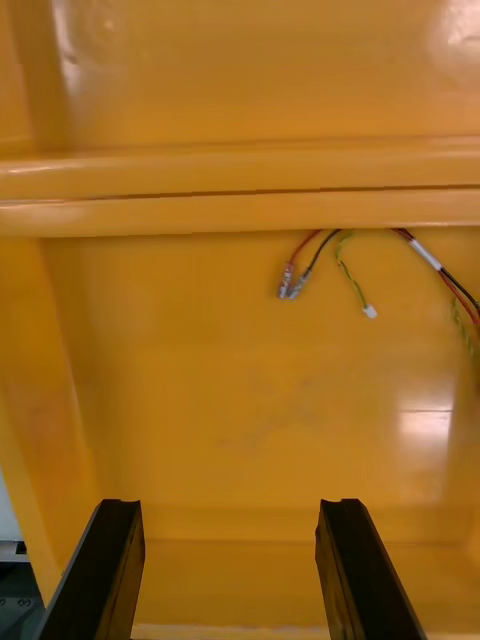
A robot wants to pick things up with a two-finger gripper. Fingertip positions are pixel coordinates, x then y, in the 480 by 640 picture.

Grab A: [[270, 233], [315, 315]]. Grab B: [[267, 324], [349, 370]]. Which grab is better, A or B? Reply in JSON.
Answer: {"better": "A", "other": "misses"}

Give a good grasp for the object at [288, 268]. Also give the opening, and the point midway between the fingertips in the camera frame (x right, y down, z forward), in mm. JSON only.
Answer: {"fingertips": [[266, 259], [320, 286]], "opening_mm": 37, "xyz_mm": [37, -28, 236]}

